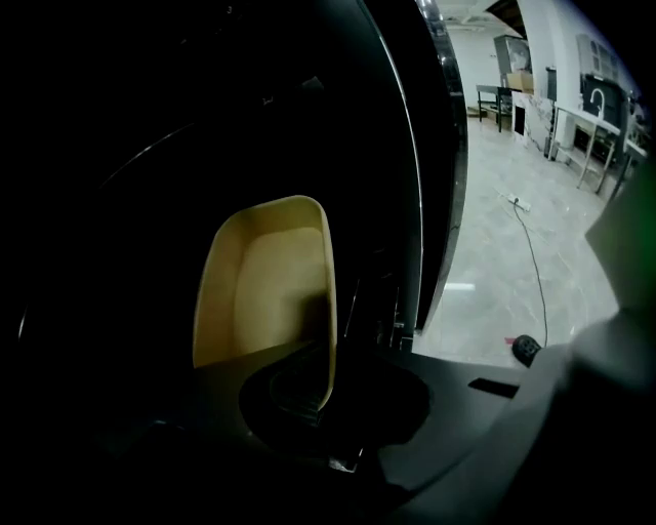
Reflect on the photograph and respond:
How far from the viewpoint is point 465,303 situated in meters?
0.61

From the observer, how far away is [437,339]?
0.59m

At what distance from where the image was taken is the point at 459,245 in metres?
0.80

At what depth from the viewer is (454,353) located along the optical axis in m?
0.51

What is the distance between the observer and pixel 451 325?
589 millimetres

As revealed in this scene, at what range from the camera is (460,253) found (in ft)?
2.52

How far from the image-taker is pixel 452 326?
0.58 meters
